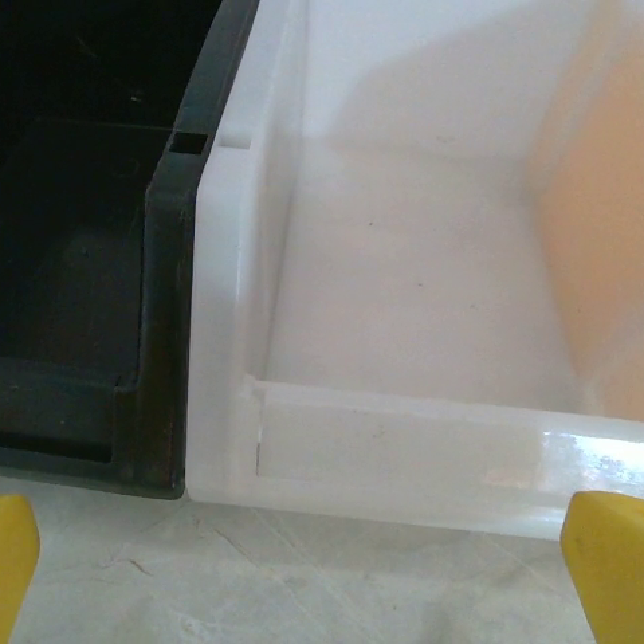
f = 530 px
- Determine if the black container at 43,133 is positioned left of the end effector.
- Yep.
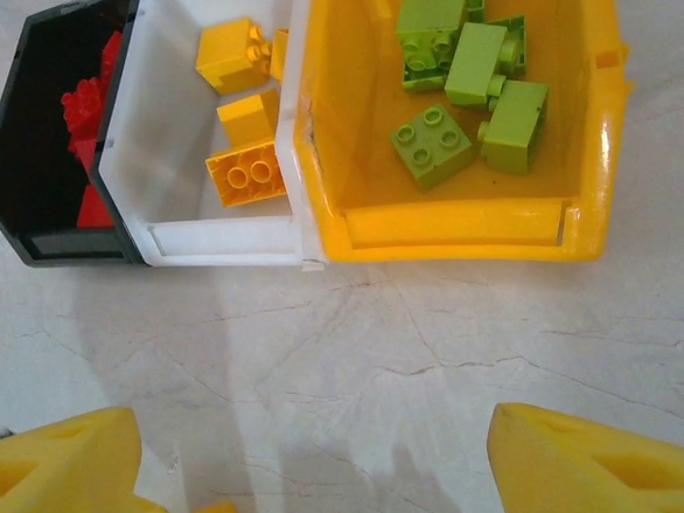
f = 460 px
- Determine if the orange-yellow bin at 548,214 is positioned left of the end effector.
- Nope.
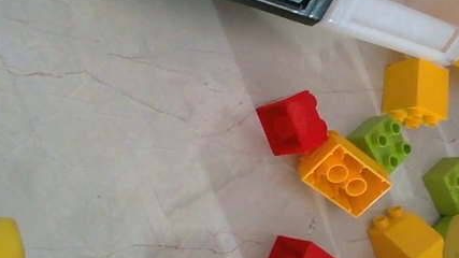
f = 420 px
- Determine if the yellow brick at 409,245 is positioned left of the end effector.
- Nope.
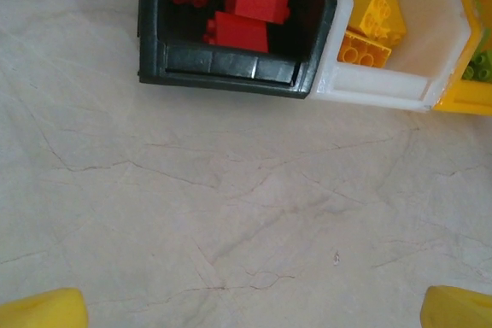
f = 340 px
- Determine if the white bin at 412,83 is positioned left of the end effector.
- Nope.
